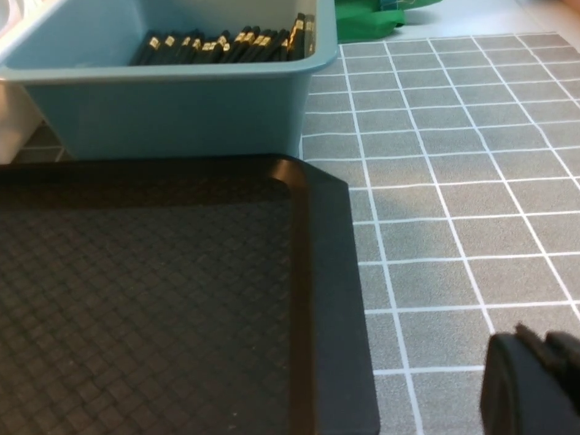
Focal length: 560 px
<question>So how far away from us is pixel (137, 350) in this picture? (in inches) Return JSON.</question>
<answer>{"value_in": 11}</answer>
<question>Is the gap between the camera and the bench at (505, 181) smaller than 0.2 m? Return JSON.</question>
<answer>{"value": false}</answer>
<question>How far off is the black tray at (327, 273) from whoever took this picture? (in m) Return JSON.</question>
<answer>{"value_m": 0.27}</answer>
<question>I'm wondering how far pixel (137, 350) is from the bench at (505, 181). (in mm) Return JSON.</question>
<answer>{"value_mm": 258}</answer>
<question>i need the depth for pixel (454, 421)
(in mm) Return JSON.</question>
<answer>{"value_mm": 238}</answer>
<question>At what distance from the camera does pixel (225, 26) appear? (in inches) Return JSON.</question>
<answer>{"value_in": 23}</answer>
